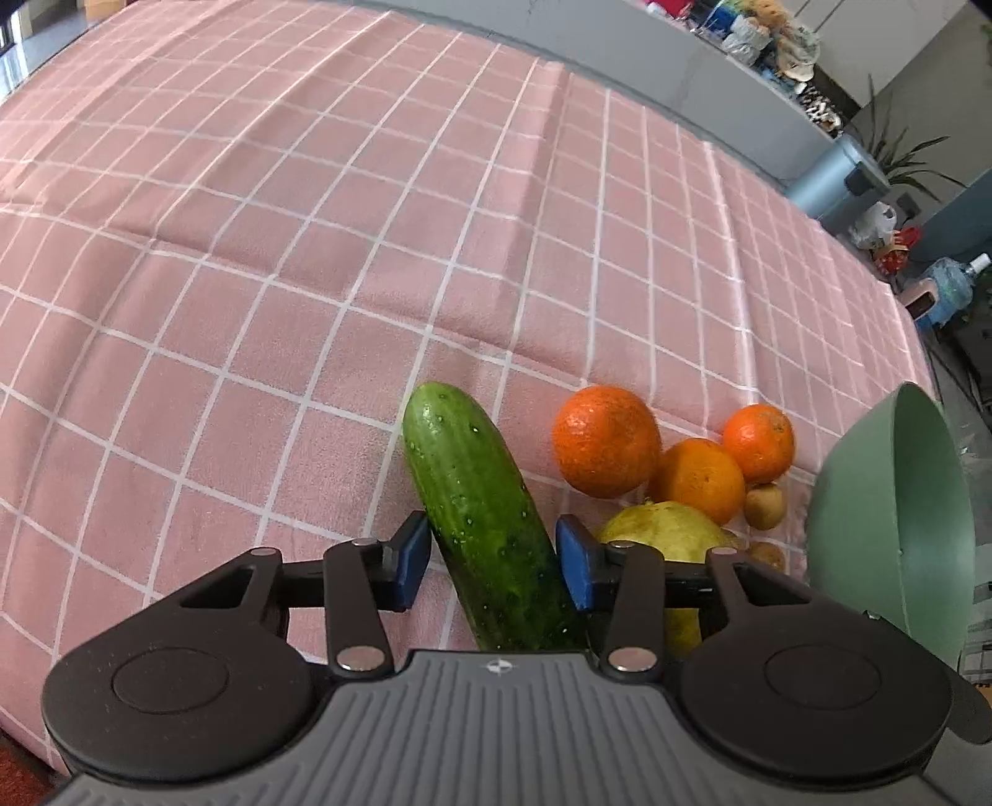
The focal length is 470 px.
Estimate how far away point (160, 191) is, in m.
0.183
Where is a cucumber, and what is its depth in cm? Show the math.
Location: (481, 509)
Edge pixels: (437, 542), (535, 503)
Span in pixels = √((535 - 437)² + (542 - 503)²) = 105 px
Real span ≈ 3.4 cm
Depth = focal length · real span / span in pixels = 470 · 3.4 / 105 = 15.2 cm
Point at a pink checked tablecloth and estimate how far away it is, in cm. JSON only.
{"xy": [248, 279], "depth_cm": 18.4}
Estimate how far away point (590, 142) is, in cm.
31.1
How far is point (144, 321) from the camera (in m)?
0.160
